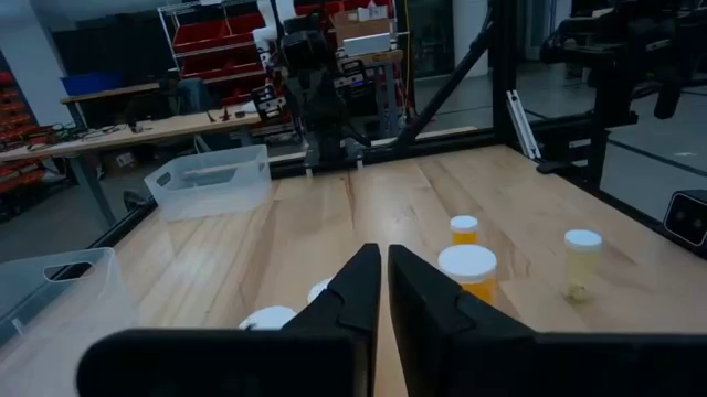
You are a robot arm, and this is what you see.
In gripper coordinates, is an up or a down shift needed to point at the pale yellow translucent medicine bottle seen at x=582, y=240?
down
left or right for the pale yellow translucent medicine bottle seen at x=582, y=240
right
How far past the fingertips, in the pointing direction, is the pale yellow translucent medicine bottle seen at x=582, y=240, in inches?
6.9 in
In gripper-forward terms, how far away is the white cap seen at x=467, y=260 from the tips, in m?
0.160 m
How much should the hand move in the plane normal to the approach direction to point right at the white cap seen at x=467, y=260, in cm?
8.0 cm right, 8.9 cm down
